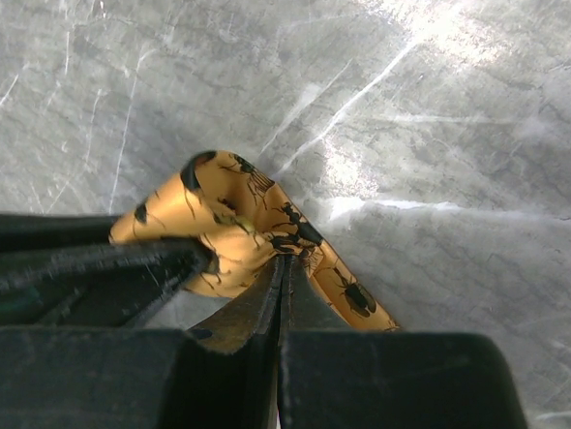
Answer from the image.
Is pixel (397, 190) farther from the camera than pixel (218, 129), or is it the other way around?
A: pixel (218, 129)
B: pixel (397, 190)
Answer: A
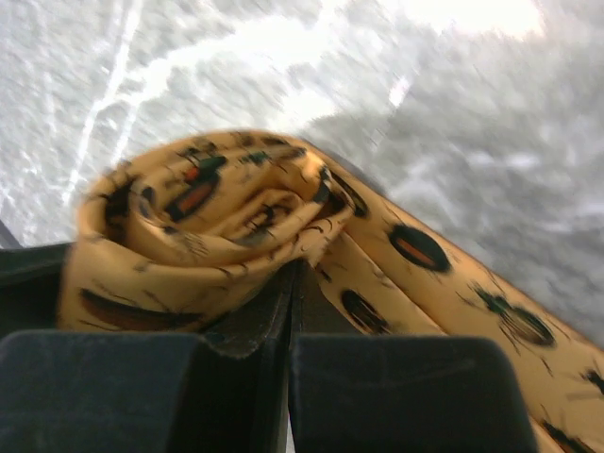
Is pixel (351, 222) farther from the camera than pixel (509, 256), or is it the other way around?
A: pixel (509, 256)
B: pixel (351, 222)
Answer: B
